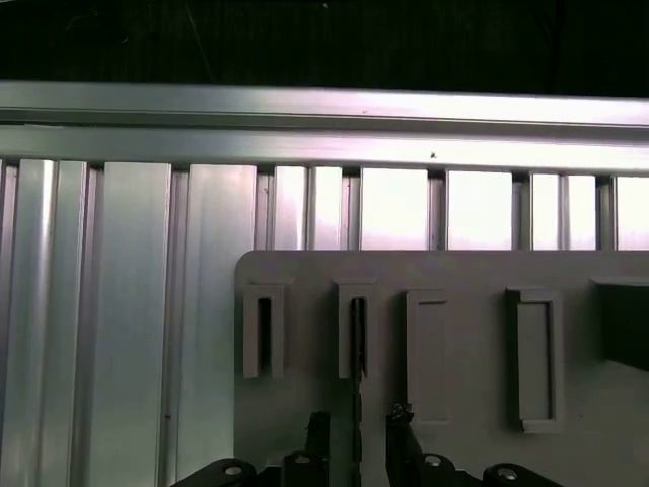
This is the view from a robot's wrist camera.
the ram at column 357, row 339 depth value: 155mm
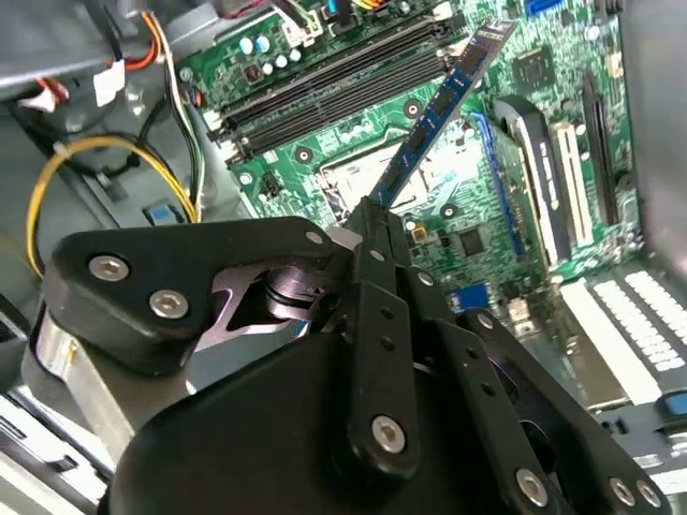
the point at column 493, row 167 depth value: 273mm
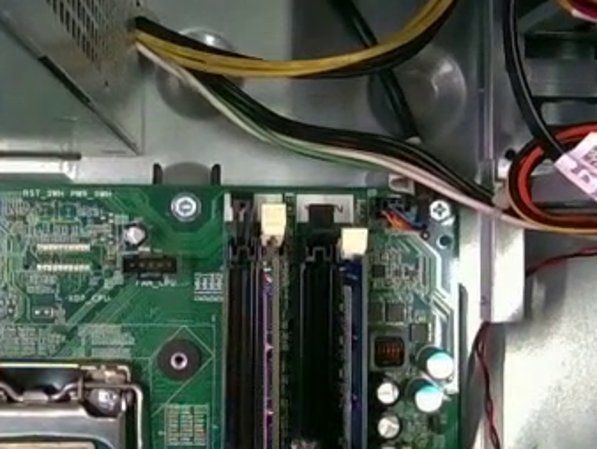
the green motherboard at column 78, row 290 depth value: 194mm
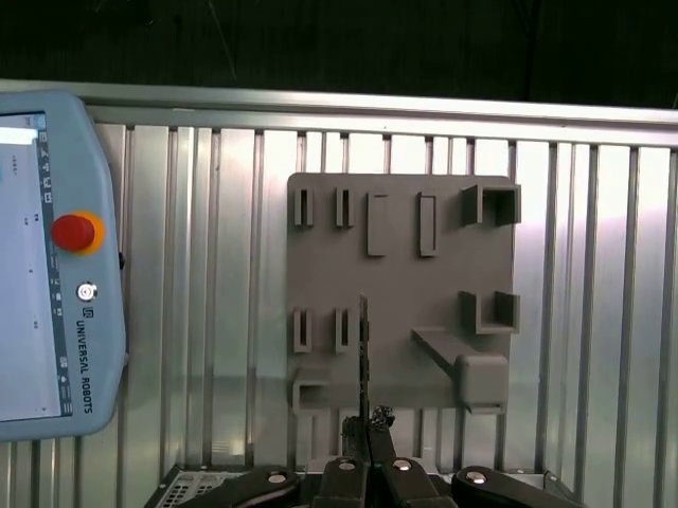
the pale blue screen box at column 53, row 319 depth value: 351mm
